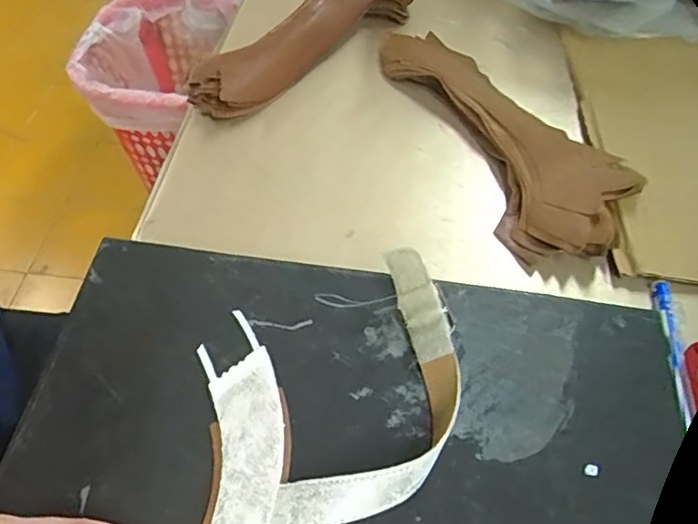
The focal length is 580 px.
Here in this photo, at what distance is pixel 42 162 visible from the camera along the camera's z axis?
52.52 inches

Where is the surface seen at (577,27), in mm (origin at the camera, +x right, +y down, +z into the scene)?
(171, -176, 435)

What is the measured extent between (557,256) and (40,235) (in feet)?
4.002

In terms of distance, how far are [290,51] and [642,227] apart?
0.273 meters

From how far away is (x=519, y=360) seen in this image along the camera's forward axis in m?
0.280

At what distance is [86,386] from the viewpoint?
0.274 meters

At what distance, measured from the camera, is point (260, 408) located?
0.263m

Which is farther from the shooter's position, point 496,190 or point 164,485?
point 496,190

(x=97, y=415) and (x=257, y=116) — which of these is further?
(x=257, y=116)

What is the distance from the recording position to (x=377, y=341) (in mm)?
285

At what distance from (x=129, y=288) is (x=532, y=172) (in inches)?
9.81

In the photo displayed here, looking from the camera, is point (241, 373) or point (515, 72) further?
point (515, 72)

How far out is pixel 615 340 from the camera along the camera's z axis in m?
0.285

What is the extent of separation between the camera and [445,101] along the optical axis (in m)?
0.412

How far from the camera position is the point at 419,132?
1.318 feet

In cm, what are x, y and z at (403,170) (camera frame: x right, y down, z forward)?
(3.6, -6.0, 38.1)

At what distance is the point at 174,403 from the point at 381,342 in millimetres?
102

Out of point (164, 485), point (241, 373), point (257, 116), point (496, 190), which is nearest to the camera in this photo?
point (164, 485)

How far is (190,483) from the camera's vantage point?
0.247m

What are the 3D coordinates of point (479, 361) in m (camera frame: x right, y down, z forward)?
(0.063, 0.048, 0.280)

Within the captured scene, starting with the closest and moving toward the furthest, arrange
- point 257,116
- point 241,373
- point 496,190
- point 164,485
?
point 164,485 → point 241,373 → point 496,190 → point 257,116

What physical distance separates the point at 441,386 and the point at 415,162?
172mm
